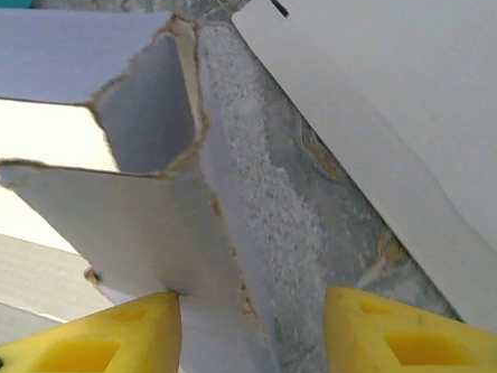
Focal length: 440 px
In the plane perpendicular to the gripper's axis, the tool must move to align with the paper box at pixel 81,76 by 2.5 cm to the left and 5.4 cm up.
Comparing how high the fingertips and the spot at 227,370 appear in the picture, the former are higher.
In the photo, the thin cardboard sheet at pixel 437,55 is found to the right of the gripper.
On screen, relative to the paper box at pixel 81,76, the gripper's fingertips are lower.
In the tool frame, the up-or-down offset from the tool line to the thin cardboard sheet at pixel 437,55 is 2.5 cm up.
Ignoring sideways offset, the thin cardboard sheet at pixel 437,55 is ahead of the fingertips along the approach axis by 12.4 cm.
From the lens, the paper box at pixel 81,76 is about 6.2 cm away.
